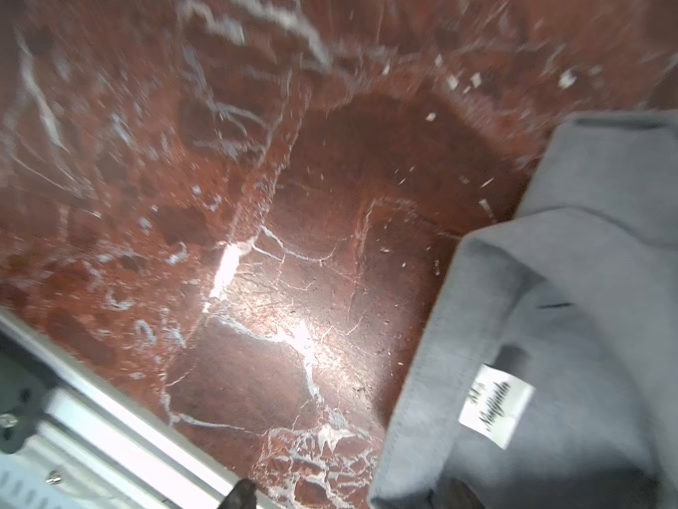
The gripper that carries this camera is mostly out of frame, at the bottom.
Aligning the TCP with the white label at (497, 398) requires a shift to the right.
Ignoring sideways offset, the white label at (497, 398) is ahead of the fingertips along the gripper's axis by 6.4 centimeters.
